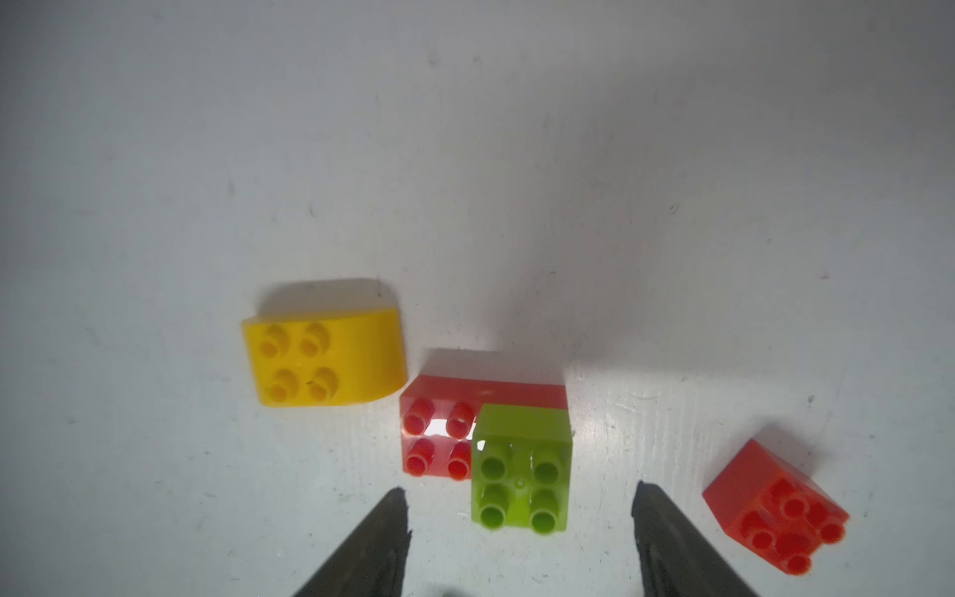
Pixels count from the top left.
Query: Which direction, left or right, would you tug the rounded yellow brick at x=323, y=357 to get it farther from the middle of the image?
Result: left
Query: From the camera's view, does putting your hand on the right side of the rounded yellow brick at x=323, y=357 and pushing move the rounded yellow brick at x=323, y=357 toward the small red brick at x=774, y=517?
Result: no
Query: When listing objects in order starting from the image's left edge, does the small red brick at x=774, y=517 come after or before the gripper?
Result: after
